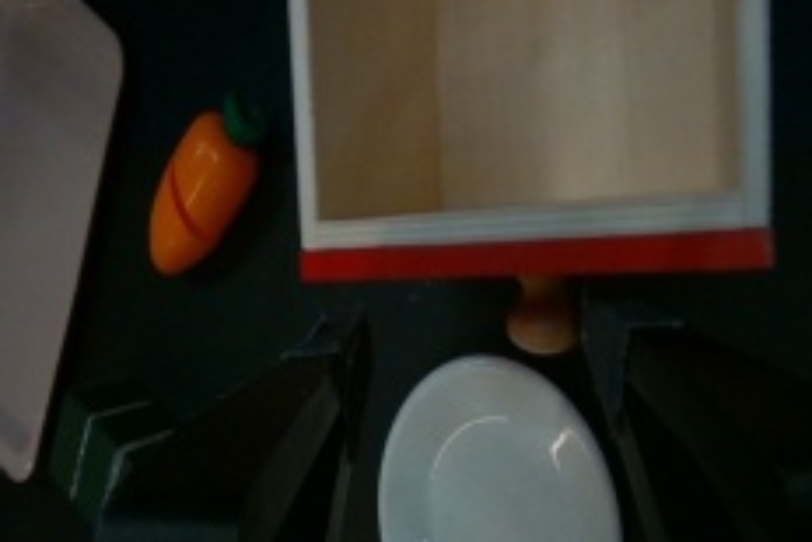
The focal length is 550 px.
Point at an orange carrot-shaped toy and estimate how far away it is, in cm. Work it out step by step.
Pixel: (208, 187)
Opposite edges: (164, 168), (243, 207)
Size in the image = √((243 − 164)² + (207 − 168)²) = 88 px
True size ≈ 3.6 cm
Distance from the camera = focal length × true size ÷ size in the image = 550 × 3.6 ÷ 88 = 22.5 cm
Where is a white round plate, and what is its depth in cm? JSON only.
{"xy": [509, 515], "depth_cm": 20.0}
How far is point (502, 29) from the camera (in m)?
0.201
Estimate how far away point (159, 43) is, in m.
0.282
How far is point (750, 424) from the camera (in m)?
0.080
